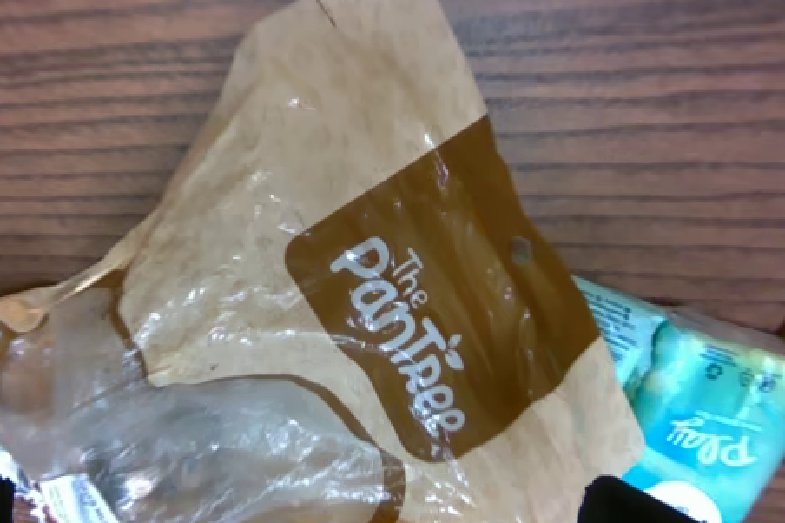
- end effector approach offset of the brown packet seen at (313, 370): 0.050 m
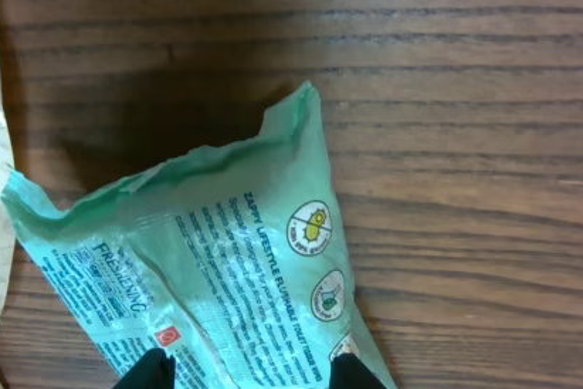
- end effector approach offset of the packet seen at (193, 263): 0.020 m
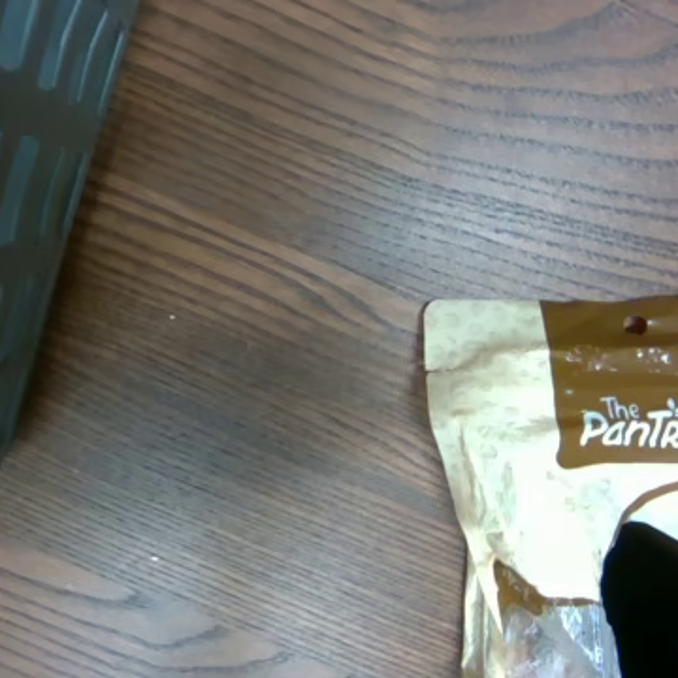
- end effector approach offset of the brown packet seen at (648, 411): 0.113 m
